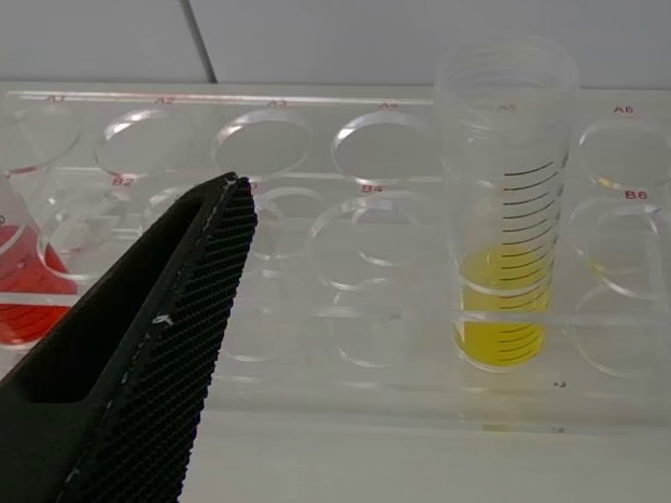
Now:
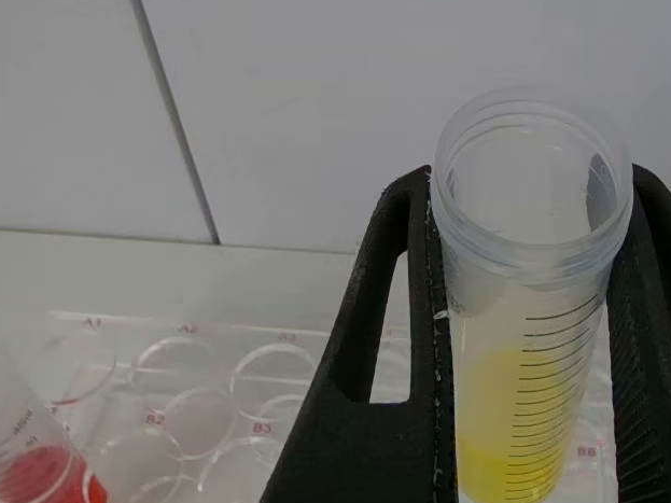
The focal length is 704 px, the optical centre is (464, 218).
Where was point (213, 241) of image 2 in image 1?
[209, 80]
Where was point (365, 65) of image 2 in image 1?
out of view
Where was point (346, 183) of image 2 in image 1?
out of view
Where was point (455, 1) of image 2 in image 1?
out of view
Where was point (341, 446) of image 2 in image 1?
on the gripper
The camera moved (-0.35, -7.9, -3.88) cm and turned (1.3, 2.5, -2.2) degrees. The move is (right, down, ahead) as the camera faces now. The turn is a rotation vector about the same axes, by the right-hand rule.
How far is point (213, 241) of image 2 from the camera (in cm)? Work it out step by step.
Same point in image 1: (209, 80)
Lens distortion: small
With the camera's turn undone = (209, 80) rotated by (-1.3, -2.5, 2.2) degrees = (180, 84)
Disparity in y = 84 - 241 = -157 px
Pixels from centre = 84 - 218 = -134 px
Depth = (focal length * move down - pixels from centre * move ahead) / disparity = (704 * (-7.9) - (-134) * (-3.88)) / (-157) = (-5561.6 - 519.92) / (-157) = -6081.52 / (-157) = 38.7 cm
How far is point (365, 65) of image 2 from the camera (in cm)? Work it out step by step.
Same point in image 1: out of view, so can't triangulate
Depth by eye: about 29.3 cm
